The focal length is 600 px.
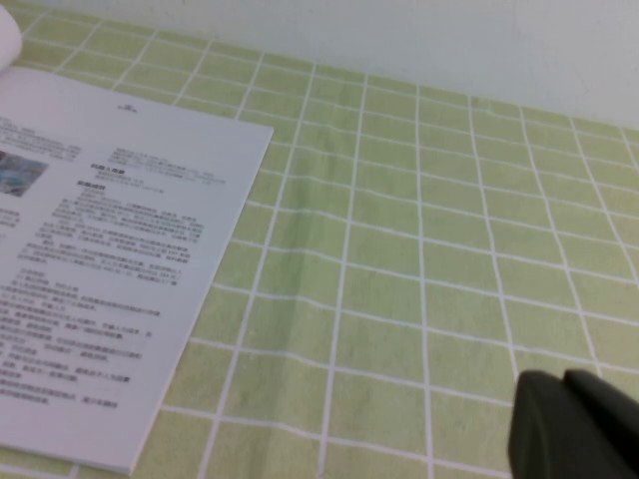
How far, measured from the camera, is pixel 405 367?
1.003ft

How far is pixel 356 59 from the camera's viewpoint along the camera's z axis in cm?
56.1

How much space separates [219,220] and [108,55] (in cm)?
23.0

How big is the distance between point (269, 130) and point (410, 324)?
208 mm

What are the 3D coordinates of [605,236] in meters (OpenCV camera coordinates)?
(0.208, -0.014, 0.433)

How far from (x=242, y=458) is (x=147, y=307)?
0.095 m

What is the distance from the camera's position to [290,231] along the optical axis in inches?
14.67

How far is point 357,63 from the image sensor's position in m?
0.563

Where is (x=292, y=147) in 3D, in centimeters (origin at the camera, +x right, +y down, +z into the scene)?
(-1.7, -8.1, 44.9)

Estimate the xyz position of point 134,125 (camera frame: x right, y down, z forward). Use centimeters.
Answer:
(-12.8, -9.3, 43.0)

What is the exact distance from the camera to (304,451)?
259 mm

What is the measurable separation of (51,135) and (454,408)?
307 mm

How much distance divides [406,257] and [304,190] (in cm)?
8.8

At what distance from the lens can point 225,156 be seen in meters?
0.422

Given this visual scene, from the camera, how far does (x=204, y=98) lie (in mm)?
480

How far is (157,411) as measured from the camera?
261mm

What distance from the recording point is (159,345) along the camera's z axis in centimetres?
28.7

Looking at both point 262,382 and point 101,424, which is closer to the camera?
point 101,424

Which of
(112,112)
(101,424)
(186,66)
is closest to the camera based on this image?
(101,424)

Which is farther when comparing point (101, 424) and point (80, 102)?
point (80, 102)

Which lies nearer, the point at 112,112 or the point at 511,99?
the point at 112,112

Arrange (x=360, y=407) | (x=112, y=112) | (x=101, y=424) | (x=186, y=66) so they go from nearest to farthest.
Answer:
(x=101, y=424)
(x=360, y=407)
(x=112, y=112)
(x=186, y=66)

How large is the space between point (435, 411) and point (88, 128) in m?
0.297
